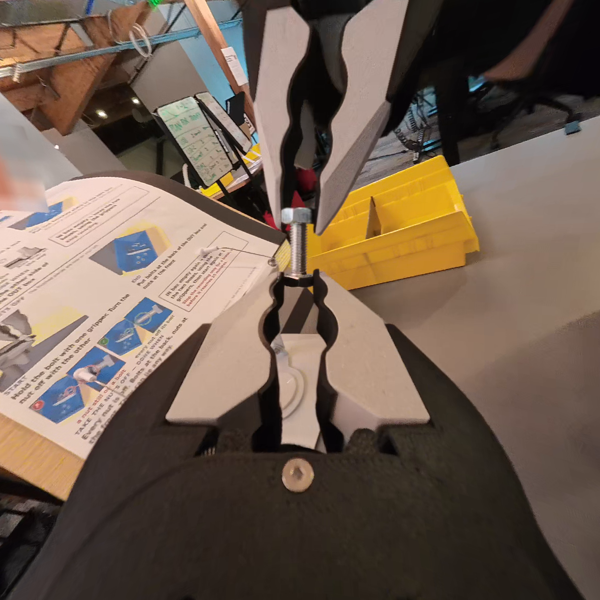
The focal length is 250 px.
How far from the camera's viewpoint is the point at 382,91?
111 millimetres

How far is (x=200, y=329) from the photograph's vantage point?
0.092m

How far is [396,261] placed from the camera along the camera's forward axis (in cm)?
40.5

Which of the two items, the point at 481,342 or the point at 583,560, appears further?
the point at 481,342

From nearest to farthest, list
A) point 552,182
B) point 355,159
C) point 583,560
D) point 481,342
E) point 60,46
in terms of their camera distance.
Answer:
point 355,159, point 583,560, point 481,342, point 552,182, point 60,46

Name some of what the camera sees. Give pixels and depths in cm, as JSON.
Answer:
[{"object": "grey table", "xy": [487, 324], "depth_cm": 31.0}, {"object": "illustrated instruction sheet", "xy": [113, 276], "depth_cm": 27.7}, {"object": "yellow bin", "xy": [406, 233], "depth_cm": 36.1}, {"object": "bolt", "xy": [297, 248], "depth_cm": 13.6}, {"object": "nut", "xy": [298, 280], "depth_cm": 13.5}]

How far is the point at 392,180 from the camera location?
50.3 cm

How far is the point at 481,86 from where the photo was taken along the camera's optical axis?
7.125ft

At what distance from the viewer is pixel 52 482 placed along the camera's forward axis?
186 millimetres

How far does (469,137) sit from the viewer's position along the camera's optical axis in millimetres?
2230

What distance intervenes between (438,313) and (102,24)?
6.224 meters

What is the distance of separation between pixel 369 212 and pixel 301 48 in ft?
1.297

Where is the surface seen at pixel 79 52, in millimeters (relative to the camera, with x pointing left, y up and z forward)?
(3169, 3559, 3613)

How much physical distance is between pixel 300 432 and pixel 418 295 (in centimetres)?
26.7

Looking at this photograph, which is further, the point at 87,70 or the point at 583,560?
the point at 87,70

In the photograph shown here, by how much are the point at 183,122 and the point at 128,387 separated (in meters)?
1.240

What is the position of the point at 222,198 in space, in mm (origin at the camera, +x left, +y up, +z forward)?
(744, 982, 2430)

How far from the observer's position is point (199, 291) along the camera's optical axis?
0.953 feet
